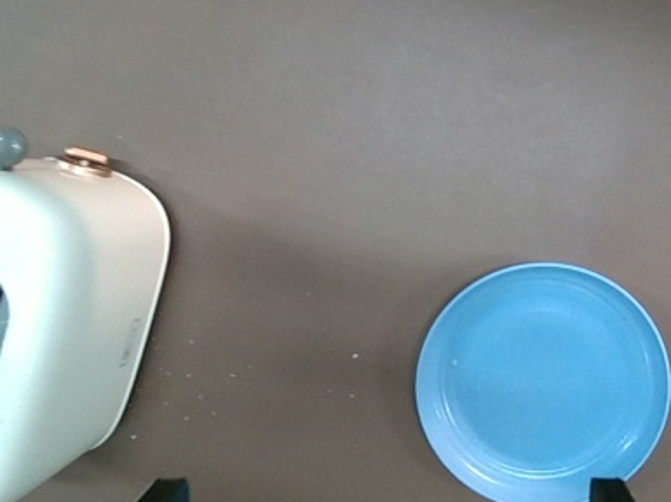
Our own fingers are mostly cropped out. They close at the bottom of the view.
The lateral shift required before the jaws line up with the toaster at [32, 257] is 9 in to the left.
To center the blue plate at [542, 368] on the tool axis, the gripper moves 4 in to the right and 3 in down.
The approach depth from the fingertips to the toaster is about 9 in.
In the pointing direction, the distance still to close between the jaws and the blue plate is 15 in.
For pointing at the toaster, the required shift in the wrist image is up.
